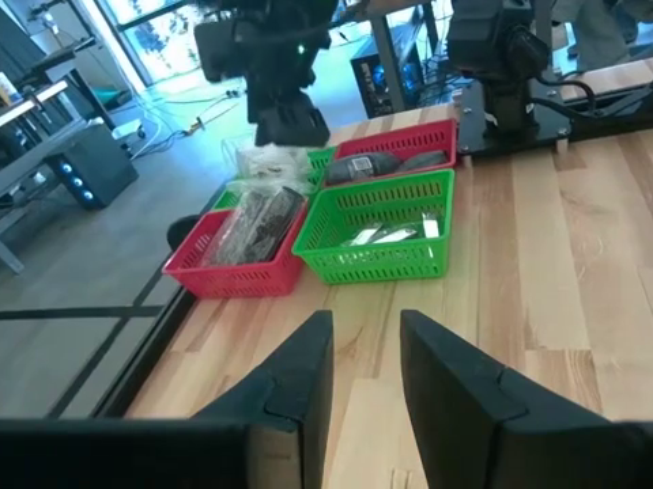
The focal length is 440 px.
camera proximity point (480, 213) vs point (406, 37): point (480, 213)
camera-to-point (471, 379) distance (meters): 0.07
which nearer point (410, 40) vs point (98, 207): point (410, 40)
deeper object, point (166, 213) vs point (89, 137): point (89, 137)
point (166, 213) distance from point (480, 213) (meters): 2.75
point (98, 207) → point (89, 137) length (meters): 0.53
